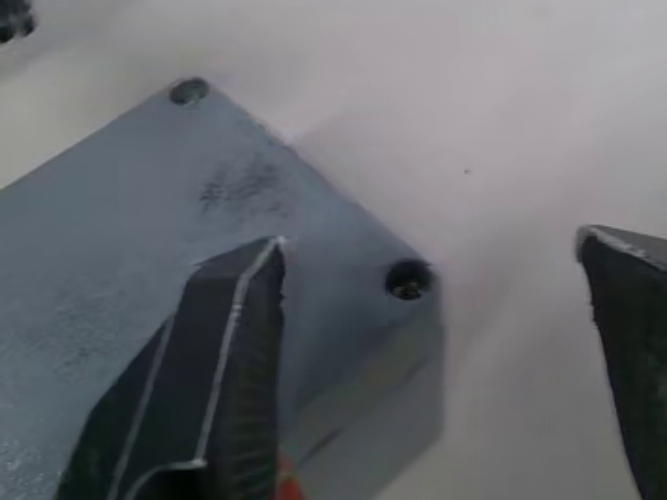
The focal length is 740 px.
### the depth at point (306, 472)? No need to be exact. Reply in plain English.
About 12 cm from the camera.

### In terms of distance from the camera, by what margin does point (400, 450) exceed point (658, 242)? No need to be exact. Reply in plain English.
My estimate is 5 cm.

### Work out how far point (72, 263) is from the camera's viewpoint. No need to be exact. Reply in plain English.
I'd say 12 cm.

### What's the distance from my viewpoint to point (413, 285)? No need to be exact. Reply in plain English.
Depth: 12 cm.

